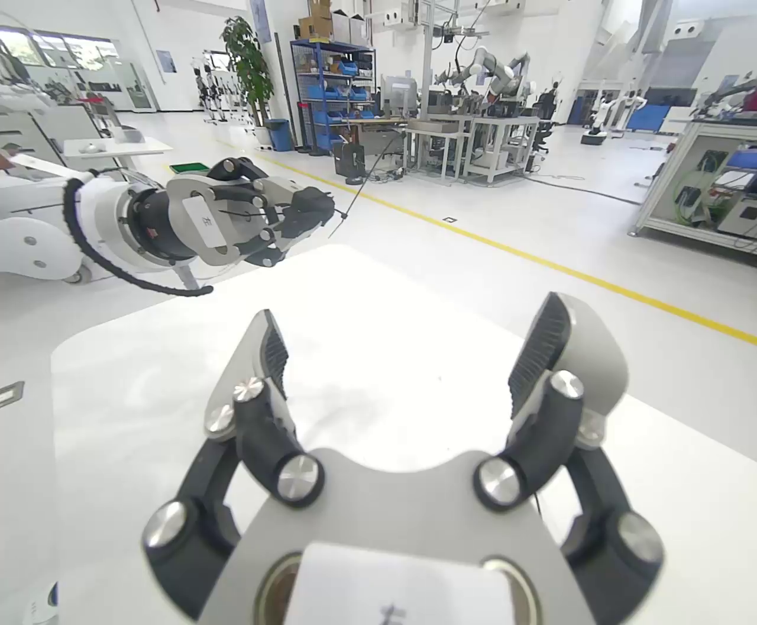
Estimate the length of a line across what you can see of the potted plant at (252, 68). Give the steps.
Physical span ≈ 47.2 cm
Opposite edges: (236, 75), (266, 64)
Span in pixels = √((266 − 236)² + (75 − 64)²) = 32 px
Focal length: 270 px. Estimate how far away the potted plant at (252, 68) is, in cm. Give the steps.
Depth = focal length × physical span / span in pixels = 270 × 47.2 / 32 = 398.2 cm
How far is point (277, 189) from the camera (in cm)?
19.1
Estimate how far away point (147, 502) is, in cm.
28.2
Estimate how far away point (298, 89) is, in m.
4.134
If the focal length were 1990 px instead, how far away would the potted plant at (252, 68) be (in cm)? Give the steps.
Depth = focal length × physical span / span in pixels = 1990 × 47.2 / 32 = 2935.2 cm
